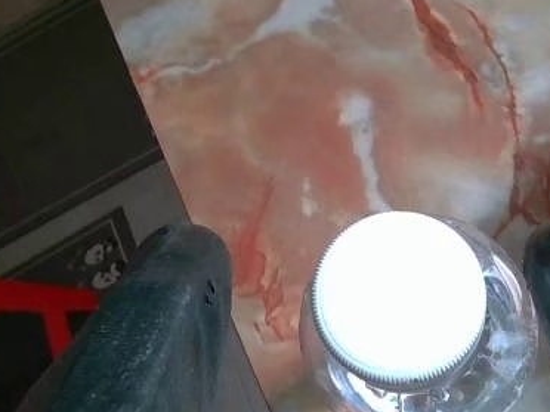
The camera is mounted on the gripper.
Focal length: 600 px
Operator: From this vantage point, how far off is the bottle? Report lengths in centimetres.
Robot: Its depth is about 9.1 cm.
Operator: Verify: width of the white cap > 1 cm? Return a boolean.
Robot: True
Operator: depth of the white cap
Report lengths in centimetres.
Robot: Around 9.3 cm.
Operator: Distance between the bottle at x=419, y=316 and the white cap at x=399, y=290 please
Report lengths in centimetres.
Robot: ~0.5 cm
